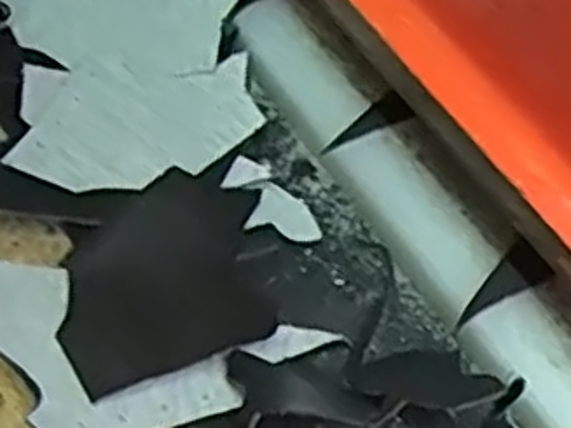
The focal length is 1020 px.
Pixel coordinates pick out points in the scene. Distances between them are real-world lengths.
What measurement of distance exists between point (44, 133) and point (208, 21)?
11.0 cm

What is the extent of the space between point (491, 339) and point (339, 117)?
5.84 inches

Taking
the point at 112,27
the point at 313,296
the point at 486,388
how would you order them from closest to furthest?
the point at 486,388, the point at 313,296, the point at 112,27

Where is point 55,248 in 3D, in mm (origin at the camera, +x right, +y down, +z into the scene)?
(-113, 18, 514)

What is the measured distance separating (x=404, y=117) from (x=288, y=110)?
0.069 meters

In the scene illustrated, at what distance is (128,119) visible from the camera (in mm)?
575

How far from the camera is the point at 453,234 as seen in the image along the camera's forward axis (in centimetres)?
52.6

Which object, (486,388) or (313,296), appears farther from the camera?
(313,296)

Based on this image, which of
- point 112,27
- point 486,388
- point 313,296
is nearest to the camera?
point 486,388

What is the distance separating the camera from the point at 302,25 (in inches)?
22.20

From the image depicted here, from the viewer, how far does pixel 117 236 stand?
1.713 ft

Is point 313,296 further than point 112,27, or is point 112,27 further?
point 112,27

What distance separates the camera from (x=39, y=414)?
438 millimetres

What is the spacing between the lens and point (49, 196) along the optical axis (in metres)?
0.526

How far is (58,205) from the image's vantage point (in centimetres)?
52.0

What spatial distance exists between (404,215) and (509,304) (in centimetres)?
8.1

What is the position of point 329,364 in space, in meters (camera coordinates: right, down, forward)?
(0.022, 0.075, 0.509)

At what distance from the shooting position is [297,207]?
0.551 metres

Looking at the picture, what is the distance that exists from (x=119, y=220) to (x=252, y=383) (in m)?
0.111

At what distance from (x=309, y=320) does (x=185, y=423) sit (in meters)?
0.085

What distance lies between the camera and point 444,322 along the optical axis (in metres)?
0.523

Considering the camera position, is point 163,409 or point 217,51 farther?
point 217,51

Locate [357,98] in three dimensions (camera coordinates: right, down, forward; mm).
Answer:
(39, -62, 555)
